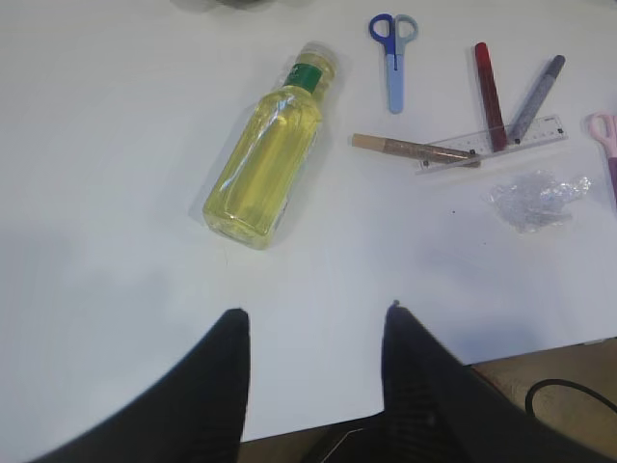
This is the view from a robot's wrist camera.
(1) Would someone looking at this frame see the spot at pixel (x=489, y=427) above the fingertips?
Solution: No.
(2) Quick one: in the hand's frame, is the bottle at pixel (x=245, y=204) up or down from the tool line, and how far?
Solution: Shift 5.7 centimeters down.
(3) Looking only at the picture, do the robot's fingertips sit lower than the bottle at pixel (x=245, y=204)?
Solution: Yes.
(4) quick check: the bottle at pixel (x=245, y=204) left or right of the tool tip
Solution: I'd say left.
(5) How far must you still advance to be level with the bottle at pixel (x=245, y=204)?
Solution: 26.0 centimeters forward.
